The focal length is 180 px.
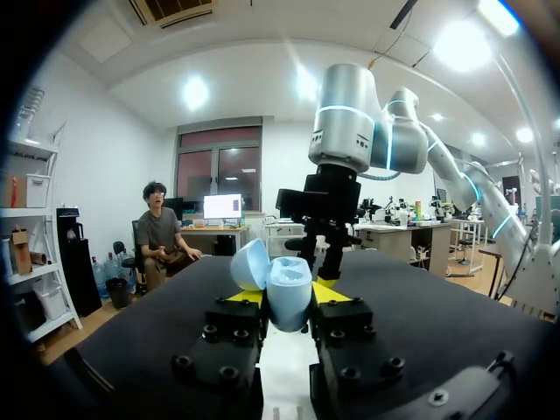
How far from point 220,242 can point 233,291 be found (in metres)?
1.978

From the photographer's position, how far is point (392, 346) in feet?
0.498

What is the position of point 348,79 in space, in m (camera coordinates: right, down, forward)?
(0.091, -0.203, 0.211)

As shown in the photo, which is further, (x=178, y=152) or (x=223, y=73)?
(x=178, y=152)

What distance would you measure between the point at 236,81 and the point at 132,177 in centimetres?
186.9

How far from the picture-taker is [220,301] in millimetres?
80

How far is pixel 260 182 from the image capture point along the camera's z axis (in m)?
2.782

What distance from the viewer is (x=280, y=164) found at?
108.12 inches

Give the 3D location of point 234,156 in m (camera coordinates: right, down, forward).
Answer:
(-0.882, -0.940, 2.809)

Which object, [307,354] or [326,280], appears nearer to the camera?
[307,354]

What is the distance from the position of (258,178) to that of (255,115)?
3.391 ft

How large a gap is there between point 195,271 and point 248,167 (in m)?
2.541

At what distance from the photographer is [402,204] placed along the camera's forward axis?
201.5 cm

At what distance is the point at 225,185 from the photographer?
9.182ft

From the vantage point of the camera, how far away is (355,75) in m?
0.210

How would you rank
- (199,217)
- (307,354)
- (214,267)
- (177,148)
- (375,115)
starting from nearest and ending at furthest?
1. (307,354)
2. (375,115)
3. (214,267)
4. (199,217)
5. (177,148)

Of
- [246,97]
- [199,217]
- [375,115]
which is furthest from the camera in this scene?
[199,217]

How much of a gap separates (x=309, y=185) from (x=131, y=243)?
8.716ft

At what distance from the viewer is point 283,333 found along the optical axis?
20.5 centimetres

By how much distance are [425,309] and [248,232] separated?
2580 mm

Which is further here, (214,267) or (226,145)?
(226,145)

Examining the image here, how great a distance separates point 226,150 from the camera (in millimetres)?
2803

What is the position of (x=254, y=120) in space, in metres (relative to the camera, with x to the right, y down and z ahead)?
(-0.561, -1.540, 2.719)
